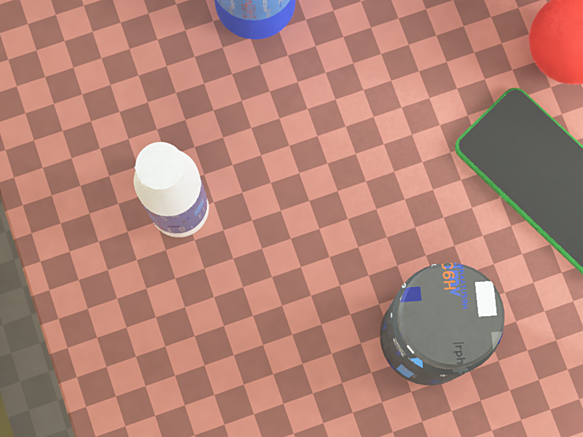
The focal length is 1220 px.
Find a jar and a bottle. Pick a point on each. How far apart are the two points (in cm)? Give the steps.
Jar: pixel (442, 324), depth: about 72.4 cm
Bottle: pixel (170, 189), depth: about 75.3 cm
Difference in the image plane: about 18.4 cm
Depth difference = 75.3 - 72.4 = 2.9 cm
Total distance = sqrt(difference in the image plane^2 + depth difference^2) = sqrt(18.4^2 + 2.9^2) = 18.6 cm
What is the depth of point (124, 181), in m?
0.879
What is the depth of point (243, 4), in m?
0.831
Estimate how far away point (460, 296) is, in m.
0.727
